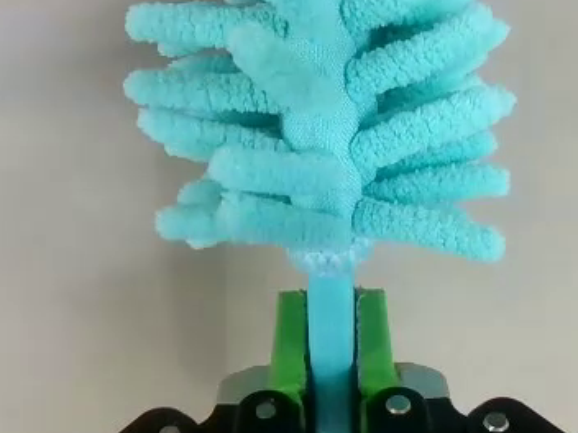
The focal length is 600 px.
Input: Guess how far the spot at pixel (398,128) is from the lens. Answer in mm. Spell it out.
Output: one hundred fourteen millimetres
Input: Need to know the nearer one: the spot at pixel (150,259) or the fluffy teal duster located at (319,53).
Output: the fluffy teal duster located at (319,53)
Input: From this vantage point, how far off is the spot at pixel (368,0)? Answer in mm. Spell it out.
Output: one hundred six millimetres
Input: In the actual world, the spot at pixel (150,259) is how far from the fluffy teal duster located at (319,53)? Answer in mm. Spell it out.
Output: one hundred forty-seven millimetres
